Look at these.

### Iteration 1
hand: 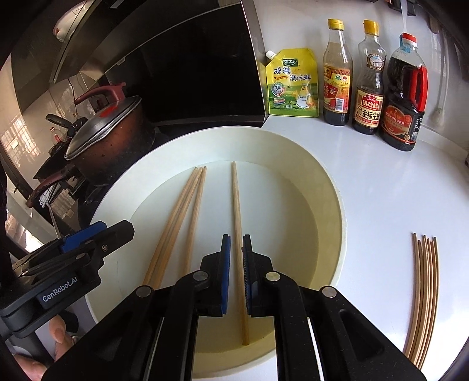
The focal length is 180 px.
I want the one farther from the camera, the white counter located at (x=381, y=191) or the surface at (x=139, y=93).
The surface at (x=139, y=93).


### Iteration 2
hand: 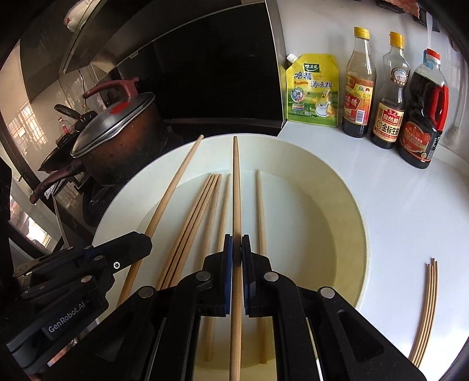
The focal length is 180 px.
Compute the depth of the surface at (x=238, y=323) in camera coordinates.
9.1 cm.

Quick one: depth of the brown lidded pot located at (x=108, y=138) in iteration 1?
22.0 cm.

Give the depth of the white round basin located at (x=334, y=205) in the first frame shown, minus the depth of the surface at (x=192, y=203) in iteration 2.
-11.3 cm.

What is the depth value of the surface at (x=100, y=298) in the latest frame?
6.1 cm.

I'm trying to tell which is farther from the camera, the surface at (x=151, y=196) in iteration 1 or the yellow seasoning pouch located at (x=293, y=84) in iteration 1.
The yellow seasoning pouch located at (x=293, y=84) in iteration 1.

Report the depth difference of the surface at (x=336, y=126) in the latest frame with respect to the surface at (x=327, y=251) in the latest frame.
18.1 cm.

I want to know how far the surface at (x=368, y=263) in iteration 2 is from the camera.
9.9 cm.

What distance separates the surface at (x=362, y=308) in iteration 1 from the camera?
13.0 cm.

